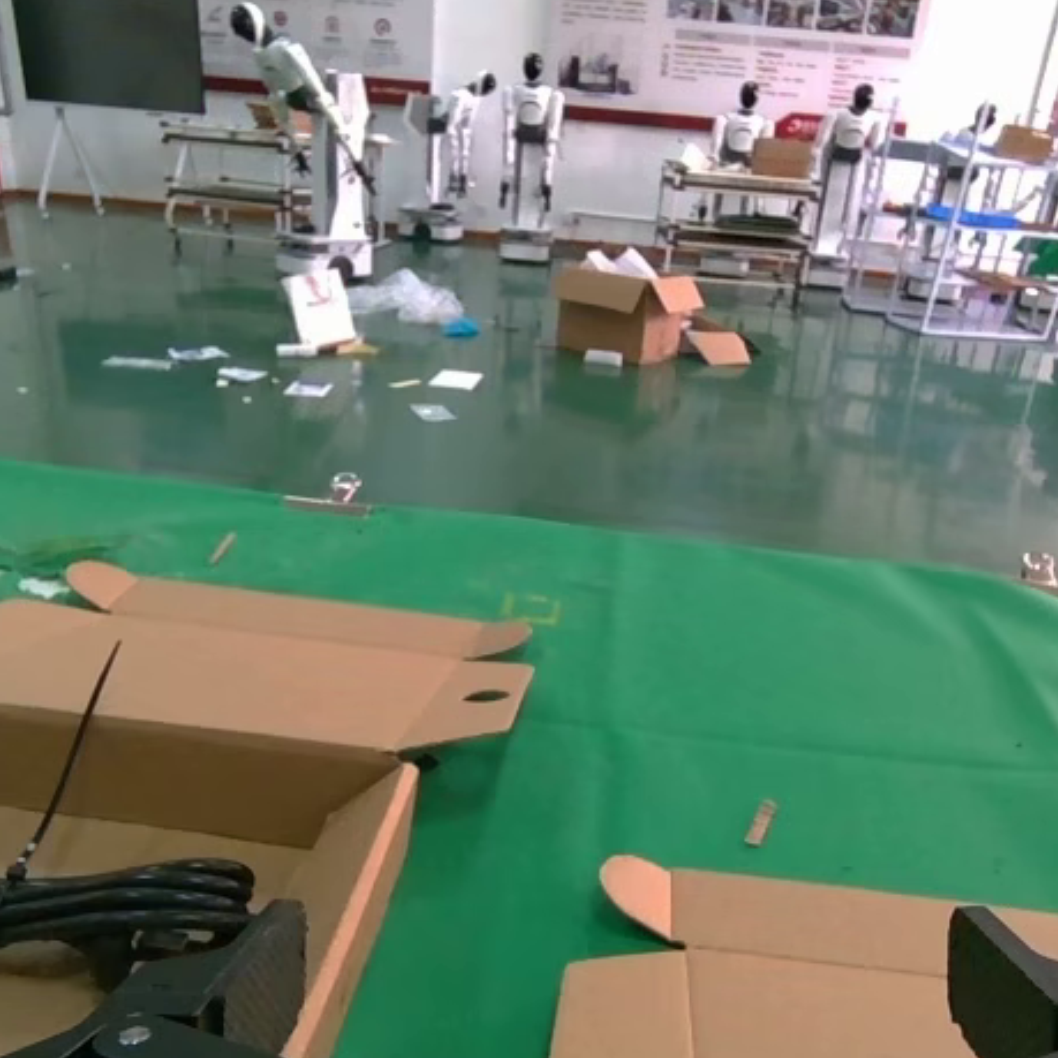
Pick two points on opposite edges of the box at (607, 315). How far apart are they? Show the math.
Physical size ≈ 53.8 cm
Edges: (561, 311), (680, 322)
Size in pixels = √((680 − 561)² + (322 − 311)²) = 120 px
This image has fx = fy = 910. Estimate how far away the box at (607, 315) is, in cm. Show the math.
Depth = focal length × physical size / size in pixels = 910 × 53.8 / 120 = 408.0 cm
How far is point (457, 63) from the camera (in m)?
5.434
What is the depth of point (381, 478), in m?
2.834
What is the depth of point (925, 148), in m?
4.880
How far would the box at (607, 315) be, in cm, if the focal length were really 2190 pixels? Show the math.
Depth = focal length × physical size / size in pixels = 2190 × 53.8 / 120 = 981.9 cm
